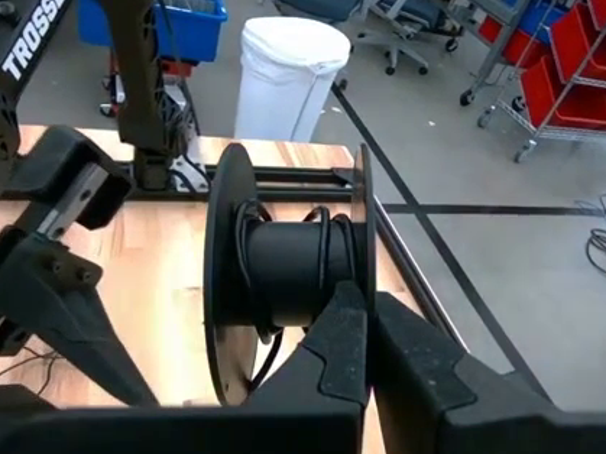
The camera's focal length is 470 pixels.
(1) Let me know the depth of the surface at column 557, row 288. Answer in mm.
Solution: 2124 millimetres
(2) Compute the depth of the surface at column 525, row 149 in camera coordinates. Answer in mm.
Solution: 2950 millimetres
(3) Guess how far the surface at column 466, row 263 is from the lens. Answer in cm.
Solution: 208.5 centimetres
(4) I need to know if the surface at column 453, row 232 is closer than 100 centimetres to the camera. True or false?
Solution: false
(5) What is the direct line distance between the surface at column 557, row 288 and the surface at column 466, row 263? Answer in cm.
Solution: 46.6 centimetres
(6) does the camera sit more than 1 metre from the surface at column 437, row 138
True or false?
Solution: true
